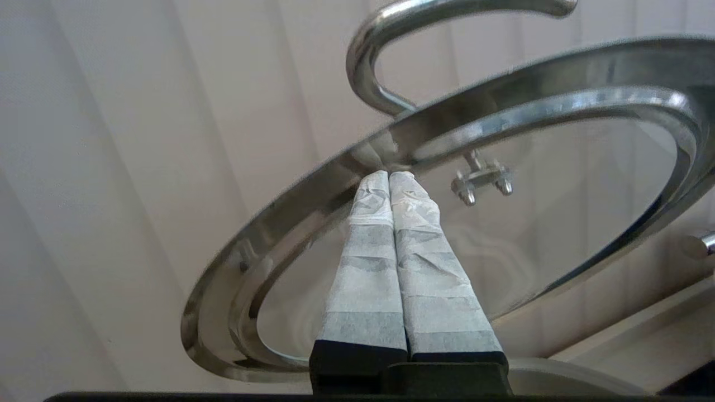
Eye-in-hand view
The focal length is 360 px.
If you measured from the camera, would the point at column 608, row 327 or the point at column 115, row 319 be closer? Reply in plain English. Looks like the point at column 115, row 319.
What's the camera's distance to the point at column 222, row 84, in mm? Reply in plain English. Roughly 268 mm from the viewpoint.
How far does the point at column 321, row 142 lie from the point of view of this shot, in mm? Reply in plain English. That's 302 mm.
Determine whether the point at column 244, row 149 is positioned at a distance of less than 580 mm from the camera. Yes
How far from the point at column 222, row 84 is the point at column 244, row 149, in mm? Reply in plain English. Best guess: 50 mm.
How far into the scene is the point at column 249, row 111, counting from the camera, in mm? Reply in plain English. About 279 mm from the camera.
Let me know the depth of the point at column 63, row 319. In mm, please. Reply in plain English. I'd estimate 286 mm.
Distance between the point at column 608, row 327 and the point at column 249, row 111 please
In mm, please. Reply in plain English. Somewhere around 479 mm.
